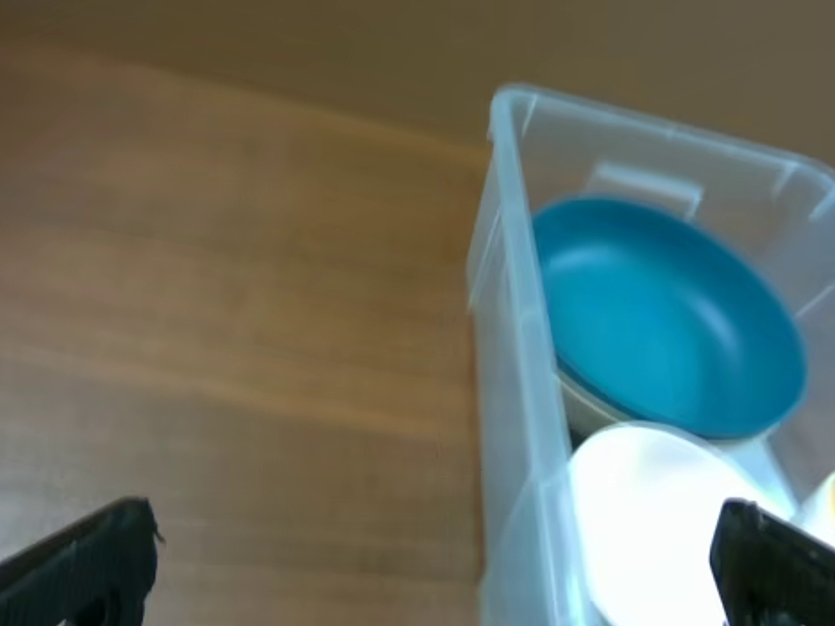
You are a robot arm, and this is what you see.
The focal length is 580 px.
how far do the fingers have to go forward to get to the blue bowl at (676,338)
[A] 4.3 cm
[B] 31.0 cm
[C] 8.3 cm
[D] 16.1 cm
[B] 31.0 cm
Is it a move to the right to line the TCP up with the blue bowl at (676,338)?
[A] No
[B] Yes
[B] Yes
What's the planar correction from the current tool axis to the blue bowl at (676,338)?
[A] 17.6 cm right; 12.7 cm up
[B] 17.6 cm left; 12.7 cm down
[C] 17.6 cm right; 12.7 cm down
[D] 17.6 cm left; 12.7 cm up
[C] 17.6 cm right; 12.7 cm down
